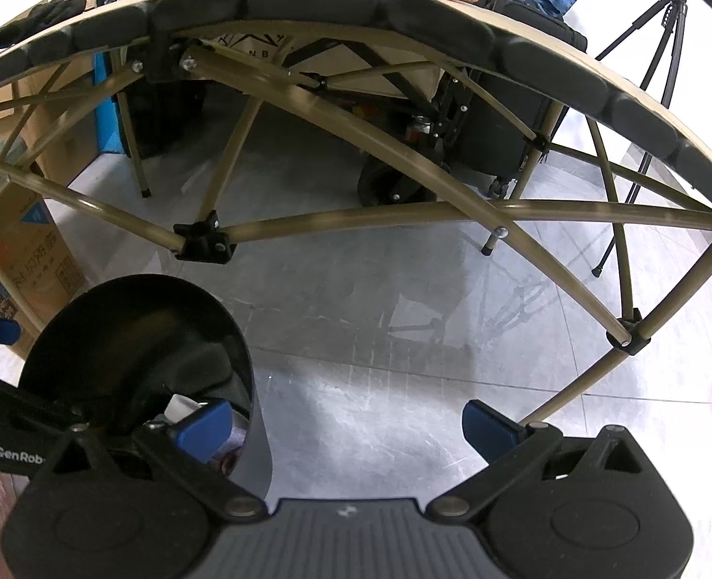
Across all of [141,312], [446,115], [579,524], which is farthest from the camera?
[446,115]

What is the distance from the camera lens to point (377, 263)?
699 millimetres

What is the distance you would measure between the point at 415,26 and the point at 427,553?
0.335 feet

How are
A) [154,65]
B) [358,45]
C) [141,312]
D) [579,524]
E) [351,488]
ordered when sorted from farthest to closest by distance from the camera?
[358,45]
[351,488]
[141,312]
[154,65]
[579,524]

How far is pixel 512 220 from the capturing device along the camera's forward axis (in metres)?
0.200

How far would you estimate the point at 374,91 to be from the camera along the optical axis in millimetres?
611

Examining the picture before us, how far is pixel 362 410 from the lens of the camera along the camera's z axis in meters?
0.509

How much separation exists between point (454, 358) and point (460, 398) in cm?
7.5

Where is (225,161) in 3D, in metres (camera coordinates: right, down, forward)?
(-0.113, -0.115, 0.283)

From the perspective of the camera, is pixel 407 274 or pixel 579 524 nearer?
pixel 579 524

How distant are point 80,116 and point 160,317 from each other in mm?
209

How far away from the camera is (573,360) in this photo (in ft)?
2.046

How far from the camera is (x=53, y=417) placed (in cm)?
21.8

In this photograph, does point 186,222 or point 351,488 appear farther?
point 186,222

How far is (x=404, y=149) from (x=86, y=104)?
212 millimetres

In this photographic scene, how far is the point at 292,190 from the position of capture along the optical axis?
818 mm

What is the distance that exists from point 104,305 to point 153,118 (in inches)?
24.13

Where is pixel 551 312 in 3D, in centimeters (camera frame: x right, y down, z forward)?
(43.1, 4.4, 69.4)

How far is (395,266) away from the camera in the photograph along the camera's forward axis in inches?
27.58

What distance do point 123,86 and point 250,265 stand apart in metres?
0.507

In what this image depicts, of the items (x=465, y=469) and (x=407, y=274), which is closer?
(x=465, y=469)

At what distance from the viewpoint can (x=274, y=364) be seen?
535 mm

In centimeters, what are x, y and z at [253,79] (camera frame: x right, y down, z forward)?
(-4.9, -10.4, 14.6)
